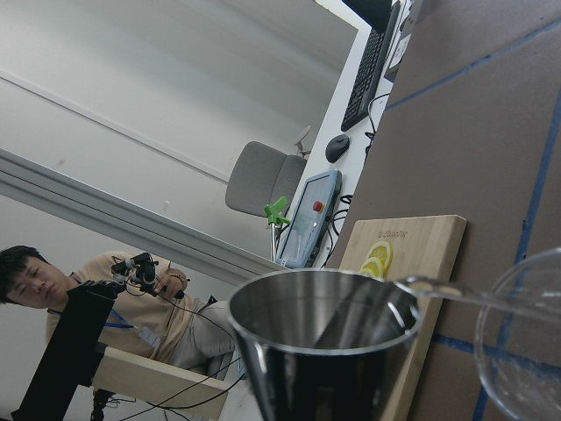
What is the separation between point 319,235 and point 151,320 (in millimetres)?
939

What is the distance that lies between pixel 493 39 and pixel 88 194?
2.091 feet

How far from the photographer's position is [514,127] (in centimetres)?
47.0

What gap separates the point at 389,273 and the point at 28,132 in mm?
2466

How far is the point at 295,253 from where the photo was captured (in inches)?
46.06

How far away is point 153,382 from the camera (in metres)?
1.222

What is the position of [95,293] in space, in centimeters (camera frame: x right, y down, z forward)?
(-53.7, 23.4, 118.3)

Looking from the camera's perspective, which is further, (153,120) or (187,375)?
(153,120)

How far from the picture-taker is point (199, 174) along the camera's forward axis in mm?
2639

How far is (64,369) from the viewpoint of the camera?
1.142 metres

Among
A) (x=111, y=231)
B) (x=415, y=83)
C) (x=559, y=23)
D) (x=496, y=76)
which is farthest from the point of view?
(x=415, y=83)

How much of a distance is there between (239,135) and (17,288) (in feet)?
5.467

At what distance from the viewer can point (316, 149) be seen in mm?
1495

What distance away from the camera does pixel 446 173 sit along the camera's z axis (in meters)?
0.552

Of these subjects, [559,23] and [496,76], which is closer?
[559,23]

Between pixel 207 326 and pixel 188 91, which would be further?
pixel 188 91

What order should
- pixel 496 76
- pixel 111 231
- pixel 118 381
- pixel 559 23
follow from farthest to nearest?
pixel 118 381
pixel 111 231
pixel 496 76
pixel 559 23

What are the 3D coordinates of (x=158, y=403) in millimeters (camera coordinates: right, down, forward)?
(-368, 572, 1220)

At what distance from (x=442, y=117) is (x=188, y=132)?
222.1 cm

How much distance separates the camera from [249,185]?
2.268m

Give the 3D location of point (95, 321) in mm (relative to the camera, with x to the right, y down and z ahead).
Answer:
(-535, 314, 1179)

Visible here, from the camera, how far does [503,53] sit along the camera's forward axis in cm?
54.5

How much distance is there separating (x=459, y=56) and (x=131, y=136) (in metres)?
2.235
